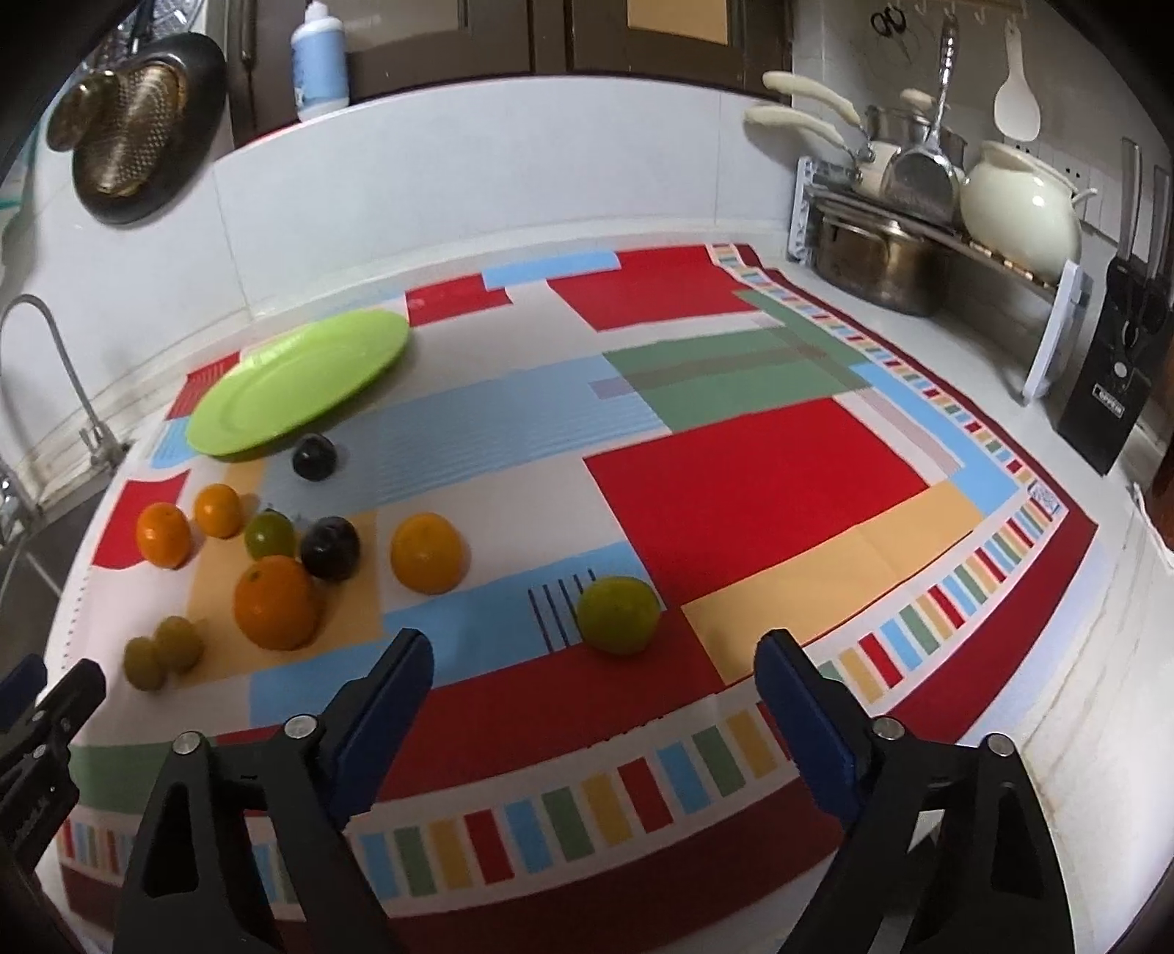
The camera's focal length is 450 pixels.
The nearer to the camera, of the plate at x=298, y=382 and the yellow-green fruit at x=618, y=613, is the yellow-green fruit.
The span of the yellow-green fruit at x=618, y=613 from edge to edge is 29 mm.
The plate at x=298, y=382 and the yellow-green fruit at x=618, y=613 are 335 mm apart.
